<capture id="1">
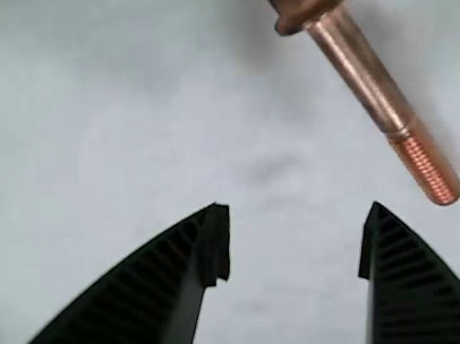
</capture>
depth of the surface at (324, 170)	6.0 inches
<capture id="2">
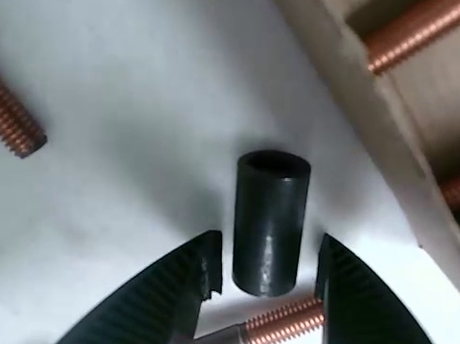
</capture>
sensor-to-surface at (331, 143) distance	4.3 inches
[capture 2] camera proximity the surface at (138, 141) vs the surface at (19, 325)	The surface at (138, 141)
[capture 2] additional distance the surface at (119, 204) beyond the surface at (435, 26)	1.2 inches
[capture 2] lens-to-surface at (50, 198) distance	4.6 inches
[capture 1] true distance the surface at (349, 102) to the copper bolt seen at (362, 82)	0.4 inches
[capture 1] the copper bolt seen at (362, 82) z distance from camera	5.1 inches
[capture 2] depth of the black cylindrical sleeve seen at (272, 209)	3.9 inches
